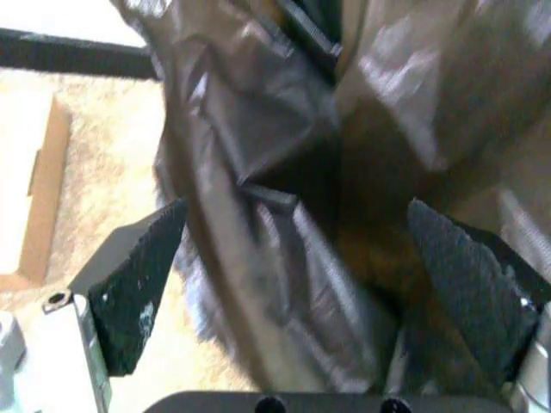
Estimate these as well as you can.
Query: which one is more distant point (x=58, y=193) or point (x=141, y=101)
Result: point (x=141, y=101)
Query: How far from the camera would you say point (x=104, y=124) is in millimeters? Leave out the unit.
Result: 428
Query: what depth is point (x=34, y=58) at
In millimeters, please. Leave out the unit.
Result: 410
Query: camera to point (x=106, y=49) distance pls
In millimeters, please. Leave out the unit.
Result: 420
Query: Give me the range from the camera to point (x=21, y=71). In millimeters, please. Leave out the unit.
Result: 416
Query: Guess how far point (x=29, y=33) is from the lens. In millimeters, please. Leave out the unit.
Result: 387
